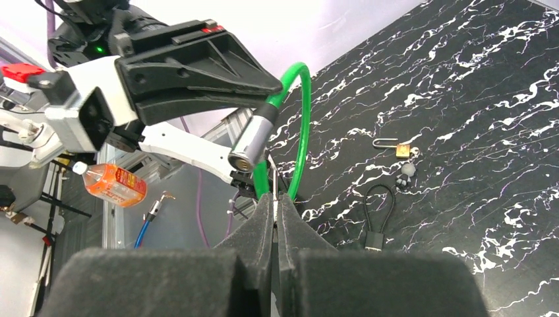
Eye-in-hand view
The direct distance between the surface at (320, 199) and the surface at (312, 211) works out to 0.030 m.
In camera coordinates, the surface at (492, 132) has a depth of 0.548 m.
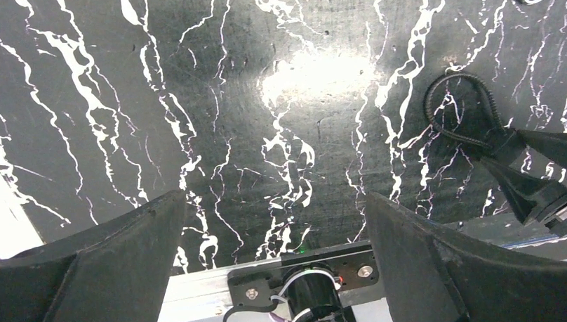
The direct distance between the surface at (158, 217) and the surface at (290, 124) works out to 0.189 m.
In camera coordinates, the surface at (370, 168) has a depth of 0.329 m.
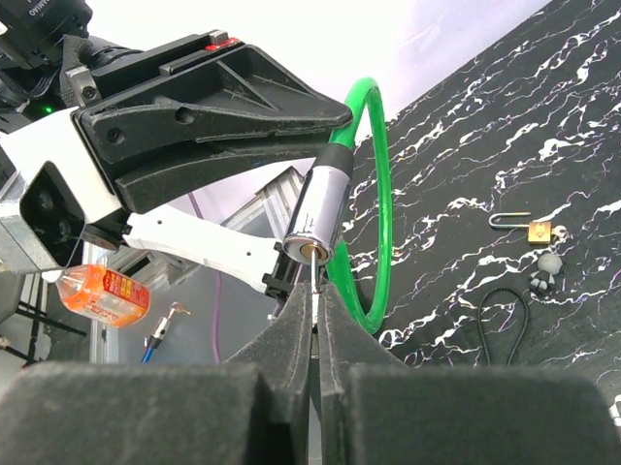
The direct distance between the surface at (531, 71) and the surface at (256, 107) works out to 0.631 m.
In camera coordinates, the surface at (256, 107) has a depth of 0.214 m.
